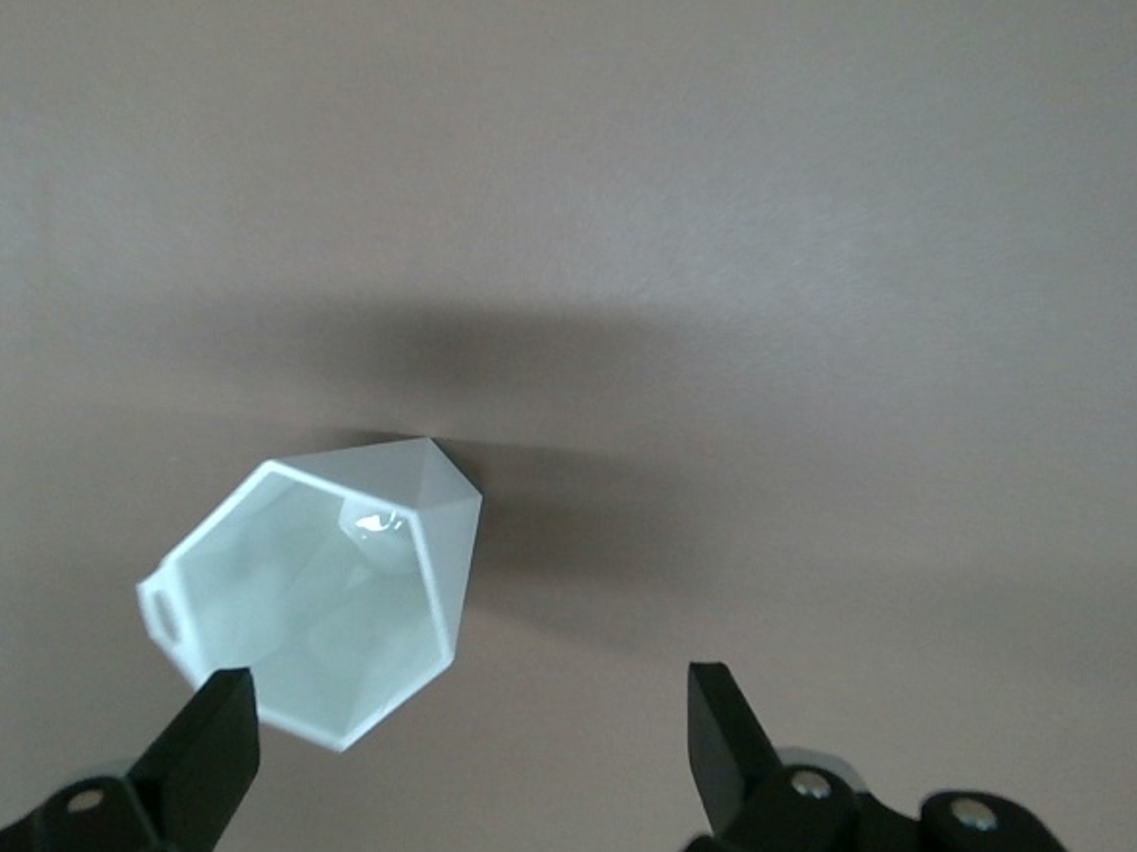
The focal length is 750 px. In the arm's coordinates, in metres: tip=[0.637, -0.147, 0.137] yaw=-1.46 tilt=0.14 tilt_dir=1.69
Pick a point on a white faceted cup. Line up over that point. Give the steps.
White faceted cup: pixel (338, 550)
Where the gripper would land: (540, 516)
Offset right in the picture ≈ -0.080 m
Offset up in the picture ≈ -0.012 m
Picture right, in the arm's axes = (cos(yaw), sin(yaw)) = (cos(-1.46), sin(-1.46)) = (0.111, -0.994)
Picture up, in the arm's axes = (-sin(yaw), cos(yaw)) = (0.994, 0.111)
Move = offset right × picture right + offset up × picture up = -0.080 × (0.111, -0.994) + (-0.012) × (0.994, 0.111) = (-0.021, 0.078) m
Target = tip + move = (0.637, -0.147) + (-0.021, 0.078) = (0.616, -0.069) m
Length of the move = √((-0.021)² + 0.078²) = 0.081 m
Lined up to begin with (within 0.02 m)? 0.081 ≥ 0.02, so no
